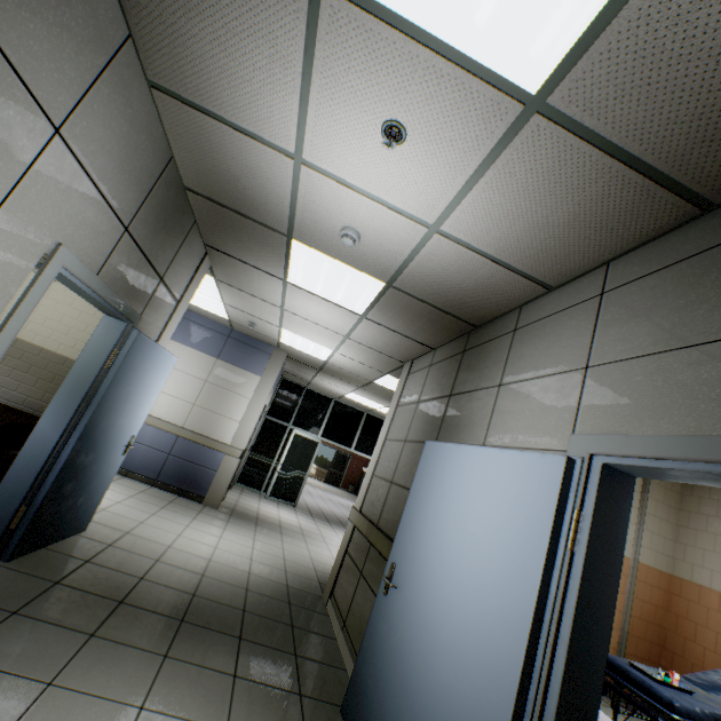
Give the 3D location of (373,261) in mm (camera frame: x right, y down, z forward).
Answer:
(115, -857, 3181)

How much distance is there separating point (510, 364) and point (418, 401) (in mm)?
1716

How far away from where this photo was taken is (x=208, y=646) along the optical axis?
9.22ft

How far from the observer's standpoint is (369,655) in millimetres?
2577

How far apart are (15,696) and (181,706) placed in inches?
32.7

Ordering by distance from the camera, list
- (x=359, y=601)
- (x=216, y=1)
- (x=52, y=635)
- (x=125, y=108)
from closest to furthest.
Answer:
(x=216, y=1)
(x=125, y=108)
(x=52, y=635)
(x=359, y=601)

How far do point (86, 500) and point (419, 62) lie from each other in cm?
446

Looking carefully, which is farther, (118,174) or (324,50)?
(118,174)

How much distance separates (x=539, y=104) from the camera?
1.57m

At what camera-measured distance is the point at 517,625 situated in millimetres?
1658

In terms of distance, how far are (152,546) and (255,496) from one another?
5687mm

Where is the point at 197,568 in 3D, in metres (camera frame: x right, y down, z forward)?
(-1.81, 2.31, 4.06)

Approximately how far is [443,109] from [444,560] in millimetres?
2495

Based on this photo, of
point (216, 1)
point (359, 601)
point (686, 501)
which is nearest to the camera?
point (216, 1)

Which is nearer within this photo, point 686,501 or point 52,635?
point 52,635

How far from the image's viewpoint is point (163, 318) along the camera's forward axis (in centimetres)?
397

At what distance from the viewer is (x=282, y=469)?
10101 millimetres

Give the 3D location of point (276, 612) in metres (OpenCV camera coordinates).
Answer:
(-0.86, 2.59, 3.76)

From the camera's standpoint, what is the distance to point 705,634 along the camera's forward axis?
4996 mm

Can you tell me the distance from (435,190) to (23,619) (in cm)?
375

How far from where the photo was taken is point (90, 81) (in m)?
1.87

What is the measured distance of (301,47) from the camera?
1.69m
